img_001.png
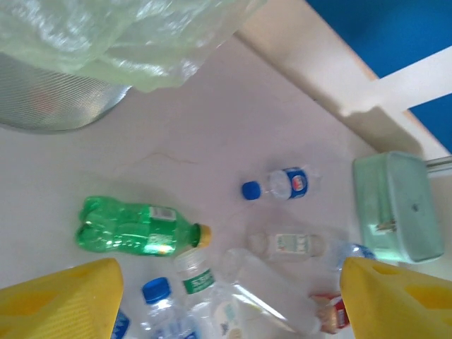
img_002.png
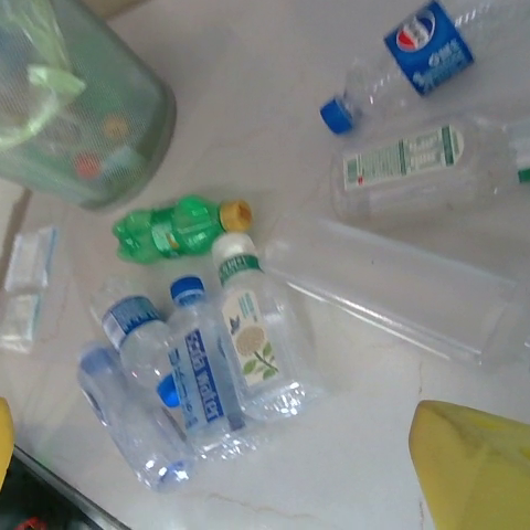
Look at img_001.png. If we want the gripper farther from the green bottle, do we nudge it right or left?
right
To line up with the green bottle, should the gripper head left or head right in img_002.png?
left
